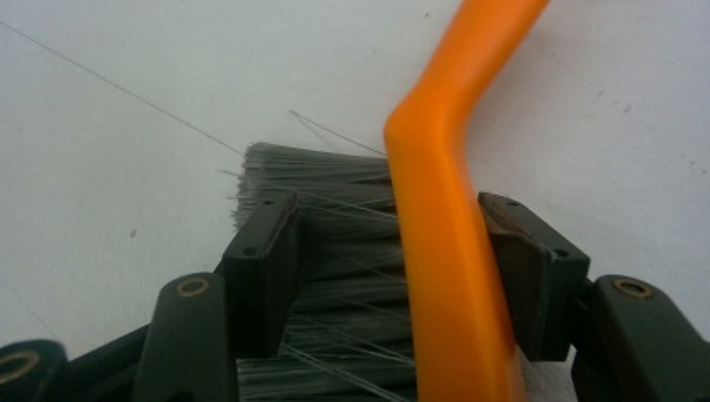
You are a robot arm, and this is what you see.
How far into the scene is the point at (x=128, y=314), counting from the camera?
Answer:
12.7 centimeters
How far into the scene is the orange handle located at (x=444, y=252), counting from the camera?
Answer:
7.8 centimeters
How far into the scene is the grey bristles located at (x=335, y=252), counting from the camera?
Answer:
9.9 centimeters
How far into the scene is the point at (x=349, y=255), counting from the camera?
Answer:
9.8 centimeters
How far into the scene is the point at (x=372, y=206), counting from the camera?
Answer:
10.0 centimeters
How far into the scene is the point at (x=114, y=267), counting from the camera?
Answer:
13.5 centimeters
